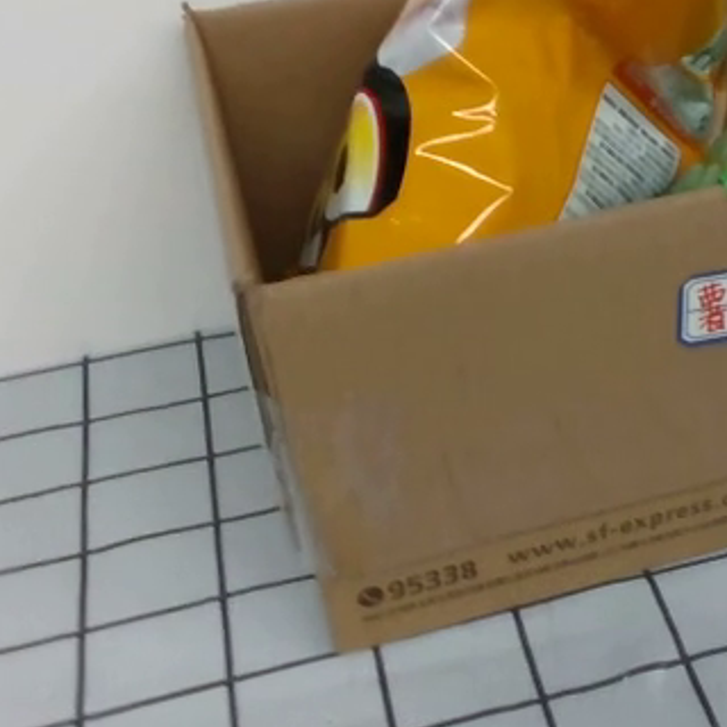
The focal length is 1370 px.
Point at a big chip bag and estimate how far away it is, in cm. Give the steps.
Pixel: (546, 78)
Opposite edges: (351, 108), (725, 21)
Size in pixels = √((725 − 351)² + (108 − 21)²) = 384 px
Actual size ≈ 12.9 cm
Distance = focal length × actual size / size in pixels = 1370 × 12.9 / 384 = 46.0 cm
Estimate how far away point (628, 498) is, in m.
0.460
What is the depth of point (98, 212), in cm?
58.5
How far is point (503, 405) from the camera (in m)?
0.414
